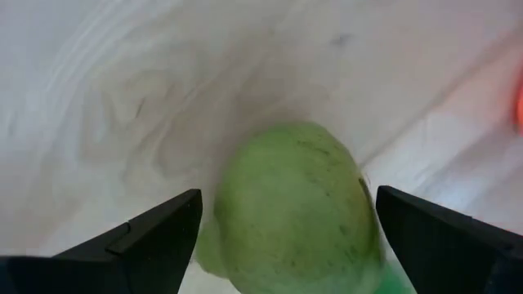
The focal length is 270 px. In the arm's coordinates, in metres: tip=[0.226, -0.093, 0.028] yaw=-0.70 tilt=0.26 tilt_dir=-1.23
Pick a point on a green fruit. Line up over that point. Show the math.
Green fruit: at (294, 215)
Where the gripper would land: (288, 195)
Error right in the image ≈ -0.001 m
Error up in the image ≈ 0.002 m
Image right, in the arm's axes = (cos(yaw), sin(yaw)) = (cos(-0.70), sin(-0.70)) = (0.765, -0.644)
Image up, in the arm's axes = (-sin(yaw), cos(yaw)) = (0.644, 0.765)
Move = error right × image right + error up × image up = -0.001 × (0.765, -0.644) + 0.002 × (0.644, 0.765) = (0.001, 0.002) m
Goal = tip + move = (0.226, -0.093) + (0.001, 0.002) = (0.227, -0.091) m
Length of the move = √(0.001² + 0.002²) = 0.002 m
Lined up already (within 0.02 m)? 0.002 < 0.02, so yes
